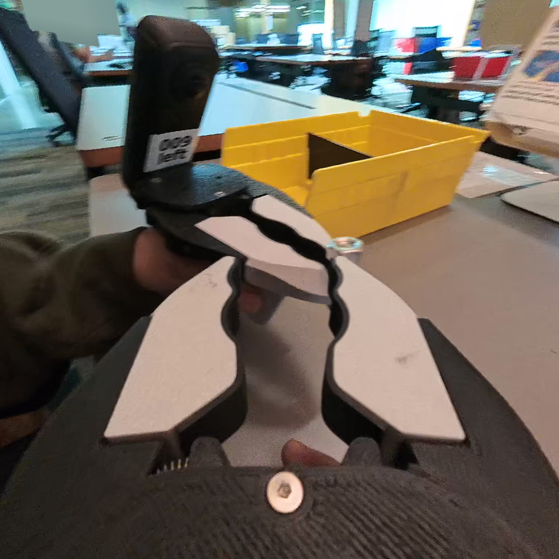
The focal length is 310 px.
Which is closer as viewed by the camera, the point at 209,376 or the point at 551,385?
the point at 209,376

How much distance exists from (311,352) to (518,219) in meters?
0.379

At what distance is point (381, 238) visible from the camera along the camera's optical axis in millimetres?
385

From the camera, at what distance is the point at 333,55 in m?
3.270

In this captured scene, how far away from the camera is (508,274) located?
1.053 ft

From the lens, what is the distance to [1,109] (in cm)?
455.4

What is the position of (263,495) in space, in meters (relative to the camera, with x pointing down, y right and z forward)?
(0.035, -0.003, 0.050)

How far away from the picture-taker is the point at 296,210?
20.4 centimetres

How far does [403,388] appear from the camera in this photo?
0.233 feet

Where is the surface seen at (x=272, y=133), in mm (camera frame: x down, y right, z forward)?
(-217, -10, 456)

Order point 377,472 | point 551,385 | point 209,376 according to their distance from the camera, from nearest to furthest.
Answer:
1. point 377,472
2. point 209,376
3. point 551,385

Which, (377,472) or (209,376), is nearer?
(377,472)

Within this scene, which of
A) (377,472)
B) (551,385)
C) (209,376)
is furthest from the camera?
(551,385)

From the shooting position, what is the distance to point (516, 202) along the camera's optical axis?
451mm

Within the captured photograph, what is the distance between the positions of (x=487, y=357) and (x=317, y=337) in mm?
133

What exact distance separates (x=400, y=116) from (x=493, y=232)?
235 millimetres

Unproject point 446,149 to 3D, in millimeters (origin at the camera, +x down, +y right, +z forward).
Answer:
(-156, 201, 362)

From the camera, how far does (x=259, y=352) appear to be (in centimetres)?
24.7

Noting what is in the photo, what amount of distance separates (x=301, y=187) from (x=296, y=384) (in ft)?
1.228

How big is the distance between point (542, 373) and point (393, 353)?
226 millimetres

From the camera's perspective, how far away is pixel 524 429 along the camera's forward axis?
6.3cm

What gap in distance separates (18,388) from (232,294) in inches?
9.67

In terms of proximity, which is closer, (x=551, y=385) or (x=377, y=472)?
(x=377, y=472)
